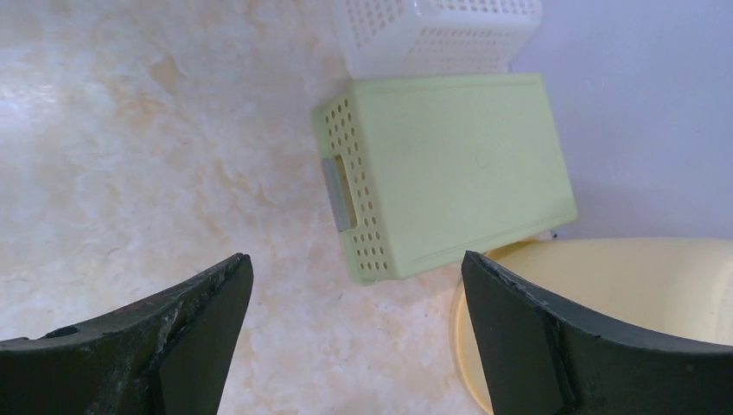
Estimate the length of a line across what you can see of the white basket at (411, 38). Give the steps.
Real size ~ 23.1 cm
Opposite edges: (341, 39), (527, 39)
Size in the image = 527 - 341 = 186 px
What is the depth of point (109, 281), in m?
0.313
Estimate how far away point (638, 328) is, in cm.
7.7
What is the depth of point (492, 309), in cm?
11.6
